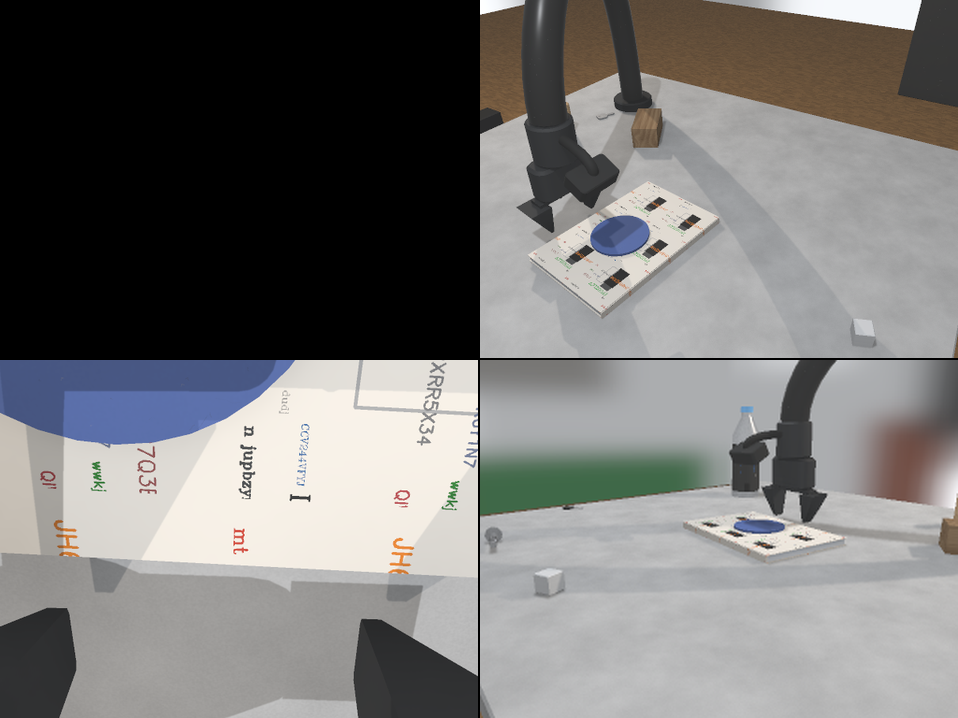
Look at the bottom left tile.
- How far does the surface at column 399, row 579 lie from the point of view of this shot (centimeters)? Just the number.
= 14
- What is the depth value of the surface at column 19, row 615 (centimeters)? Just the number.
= 15
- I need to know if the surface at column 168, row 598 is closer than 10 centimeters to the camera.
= no
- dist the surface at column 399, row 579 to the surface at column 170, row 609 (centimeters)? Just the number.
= 6
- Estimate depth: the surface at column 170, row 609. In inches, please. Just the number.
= 6
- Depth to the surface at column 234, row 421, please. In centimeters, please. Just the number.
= 11
